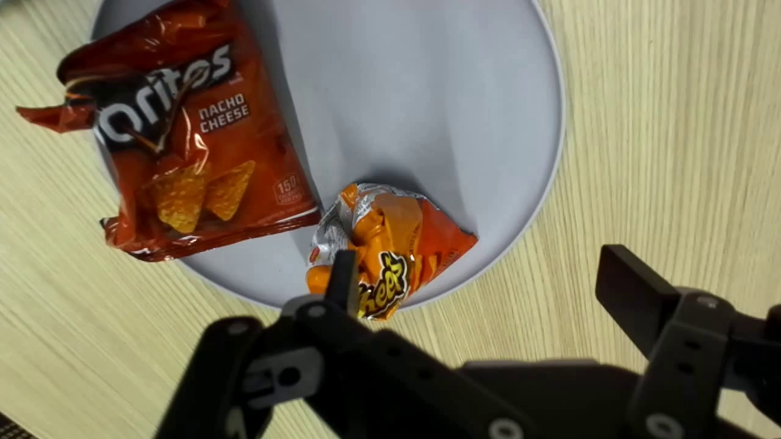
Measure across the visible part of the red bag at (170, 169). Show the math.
Physical size ≈ 12.2 cm
Edge pixels: (120, 30), (201, 252)
Size in the image = √((201 - 120)² + (252 - 30)²) = 236 px
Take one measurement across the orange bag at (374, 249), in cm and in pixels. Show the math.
Physical size ≈ 7.5 cm
Edge pixels: (327, 212), (422, 287)
Size in the image = √((422 - 327)² + (287 - 212)²) = 121 px
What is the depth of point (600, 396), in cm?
8.4
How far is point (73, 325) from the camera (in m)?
0.349
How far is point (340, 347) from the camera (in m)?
0.097
